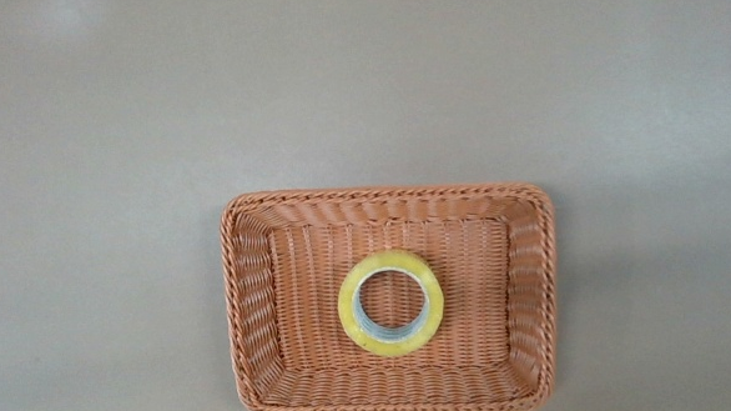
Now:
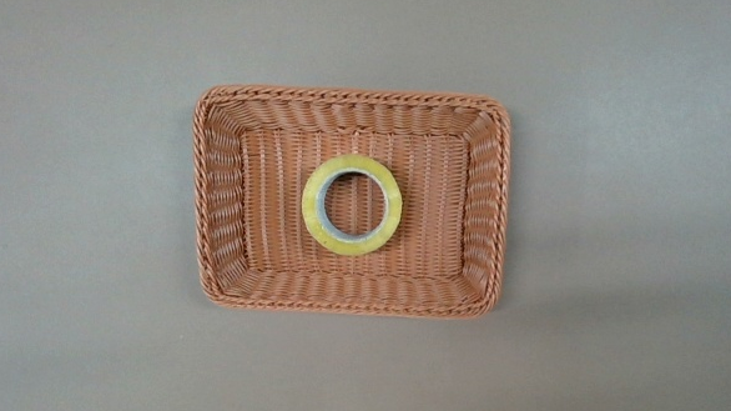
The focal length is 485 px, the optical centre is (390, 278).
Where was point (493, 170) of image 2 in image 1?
[537, 256]
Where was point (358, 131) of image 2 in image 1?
[390, 222]
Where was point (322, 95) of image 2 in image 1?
[352, 195]
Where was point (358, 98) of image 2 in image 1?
[390, 195]
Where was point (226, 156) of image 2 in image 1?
[255, 259]
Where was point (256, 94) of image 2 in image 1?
[283, 199]
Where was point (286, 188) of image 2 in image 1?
[319, 284]
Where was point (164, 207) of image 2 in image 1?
[194, 312]
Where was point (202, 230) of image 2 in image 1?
[236, 340]
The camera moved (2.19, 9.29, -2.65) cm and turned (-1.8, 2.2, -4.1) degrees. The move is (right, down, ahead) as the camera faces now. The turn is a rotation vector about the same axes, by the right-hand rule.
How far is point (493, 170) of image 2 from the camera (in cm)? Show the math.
In image 1: (537, 256)
Lens distortion: small
Without the rotation = (537, 256) rotated by (1.8, -2.2, 4.1) degrees = (519, 251)
Disparity in y = 251 - 170 = 81 px
Pixels from centre = 251 - 278 = -27 px
Depth = (focal length * move down - pixels from centre * move ahead) / disparity = (485 * 9.29 - (-27) * (-2.65)) / 81 = (4505.65 - 71.55) / 81 = 4434.1 / 81 = 54.7 cm
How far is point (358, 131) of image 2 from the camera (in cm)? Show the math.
In image 1: (390, 222)
Lens distortion: small
Without the rotation = (390, 222) rotated by (1.8, -2.2, 4.1) degrees = (376, 206)
Disparity in y = 206 - 131 = 75 px
Pixels from centre = 206 - 278 = -72 px
Depth = (focal length * move down - pixels from centre * move ahead) / disparity = (485 * 9.29 - (-72) * (-2.65)) / 75 = (4505.65 - 190.8) / 75 = 4314.85 / 75 = 57.5 cm
